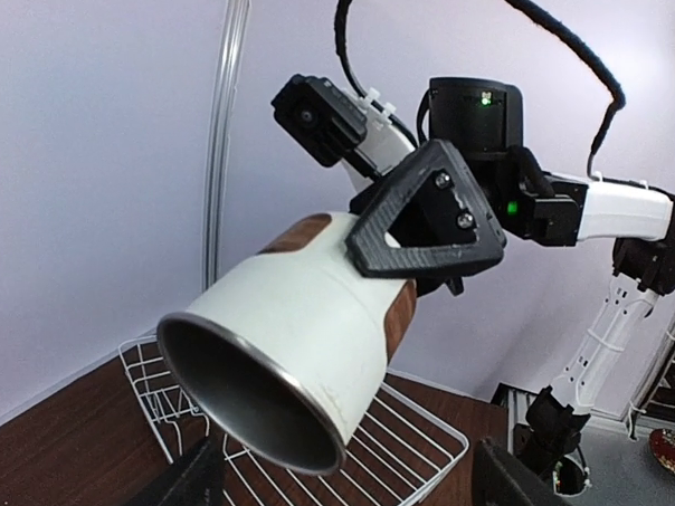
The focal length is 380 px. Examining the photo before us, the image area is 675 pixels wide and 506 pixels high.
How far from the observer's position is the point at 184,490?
67 millimetres

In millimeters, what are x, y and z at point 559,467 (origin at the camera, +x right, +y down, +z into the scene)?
(367, 352, 477)

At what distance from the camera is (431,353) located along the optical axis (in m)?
0.738

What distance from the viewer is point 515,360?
671mm

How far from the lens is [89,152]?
1.677 ft

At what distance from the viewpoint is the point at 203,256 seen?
34.05 inches

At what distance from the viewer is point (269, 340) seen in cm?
9.6

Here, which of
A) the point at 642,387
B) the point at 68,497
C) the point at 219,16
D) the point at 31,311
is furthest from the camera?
the point at 219,16

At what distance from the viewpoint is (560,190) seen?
259 mm

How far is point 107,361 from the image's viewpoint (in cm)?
58.5

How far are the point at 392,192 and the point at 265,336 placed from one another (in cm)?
8.0

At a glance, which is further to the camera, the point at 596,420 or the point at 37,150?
the point at 596,420

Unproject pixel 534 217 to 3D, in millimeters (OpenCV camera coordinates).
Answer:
(145, -27, 251)

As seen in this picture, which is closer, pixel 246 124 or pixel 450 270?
pixel 450 270

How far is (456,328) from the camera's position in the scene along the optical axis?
2.315ft

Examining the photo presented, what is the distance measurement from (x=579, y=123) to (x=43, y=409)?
1.009m

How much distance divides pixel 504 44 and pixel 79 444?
3.055 feet

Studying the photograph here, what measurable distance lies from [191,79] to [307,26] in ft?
0.855

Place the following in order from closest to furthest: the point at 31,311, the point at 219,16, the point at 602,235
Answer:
the point at 602,235 → the point at 31,311 → the point at 219,16

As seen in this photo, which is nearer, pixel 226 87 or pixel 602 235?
pixel 602 235

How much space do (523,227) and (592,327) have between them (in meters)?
0.278

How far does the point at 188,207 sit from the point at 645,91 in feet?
3.076

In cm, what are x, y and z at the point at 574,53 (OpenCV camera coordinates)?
(41.0, -35.3, 50.3)
